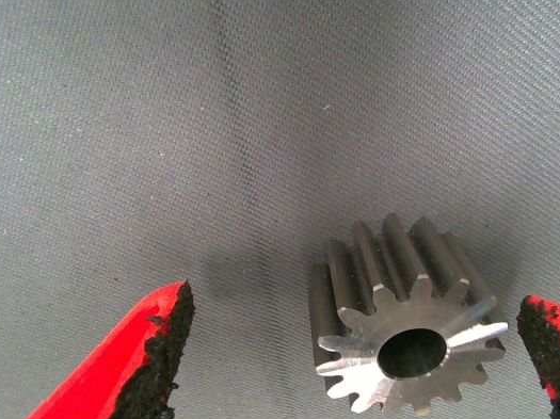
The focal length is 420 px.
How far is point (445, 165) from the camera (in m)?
0.096
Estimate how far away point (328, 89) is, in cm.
8.5
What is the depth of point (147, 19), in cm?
7.7
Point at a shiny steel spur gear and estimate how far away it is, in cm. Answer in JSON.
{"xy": [408, 323], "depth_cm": 8.0}
